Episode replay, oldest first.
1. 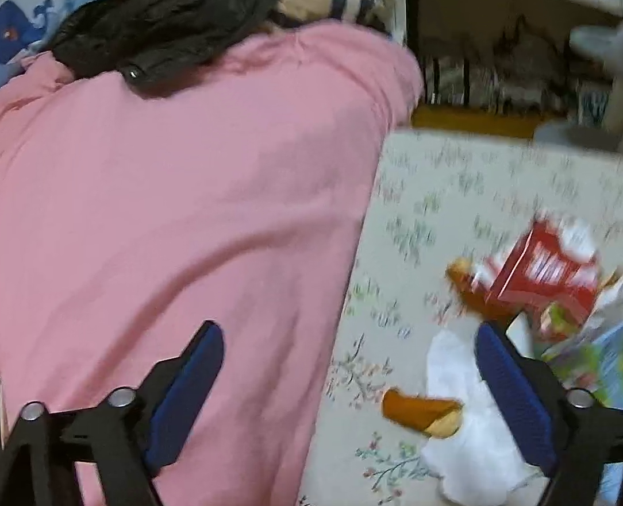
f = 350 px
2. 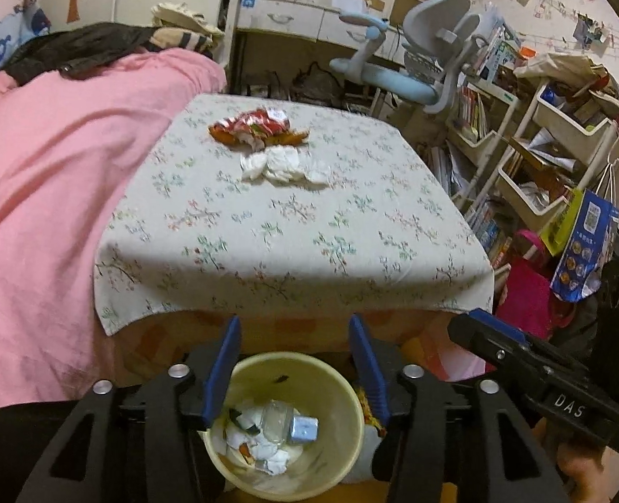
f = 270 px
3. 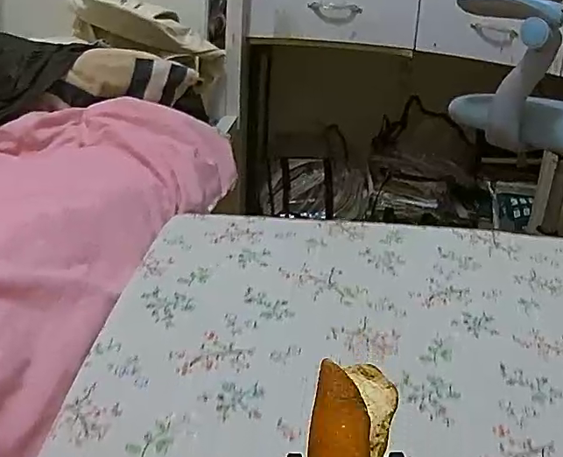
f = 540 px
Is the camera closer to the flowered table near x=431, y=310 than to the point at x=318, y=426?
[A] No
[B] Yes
[A]

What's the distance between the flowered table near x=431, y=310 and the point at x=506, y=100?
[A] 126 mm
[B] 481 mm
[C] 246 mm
[B]

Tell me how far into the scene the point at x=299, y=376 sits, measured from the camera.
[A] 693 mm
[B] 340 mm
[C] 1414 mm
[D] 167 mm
[B]

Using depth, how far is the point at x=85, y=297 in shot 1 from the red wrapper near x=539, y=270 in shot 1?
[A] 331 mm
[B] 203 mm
[A]

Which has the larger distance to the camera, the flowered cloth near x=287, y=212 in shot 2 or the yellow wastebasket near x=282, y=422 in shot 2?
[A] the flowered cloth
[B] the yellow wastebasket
[B]

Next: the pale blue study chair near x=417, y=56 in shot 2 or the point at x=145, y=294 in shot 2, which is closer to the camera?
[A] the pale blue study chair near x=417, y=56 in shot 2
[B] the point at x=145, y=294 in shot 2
[B]

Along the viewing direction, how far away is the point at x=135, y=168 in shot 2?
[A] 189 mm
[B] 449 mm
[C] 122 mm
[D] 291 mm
[D]

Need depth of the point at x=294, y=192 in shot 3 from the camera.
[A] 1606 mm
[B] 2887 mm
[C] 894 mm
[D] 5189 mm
[A]

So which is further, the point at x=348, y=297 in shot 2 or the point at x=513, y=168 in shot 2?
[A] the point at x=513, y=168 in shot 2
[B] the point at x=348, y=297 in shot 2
[A]

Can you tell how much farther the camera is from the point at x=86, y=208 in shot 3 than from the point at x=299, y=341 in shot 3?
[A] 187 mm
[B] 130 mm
[B]

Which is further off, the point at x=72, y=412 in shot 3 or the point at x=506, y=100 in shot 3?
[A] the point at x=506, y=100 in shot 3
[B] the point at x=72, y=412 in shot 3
[A]

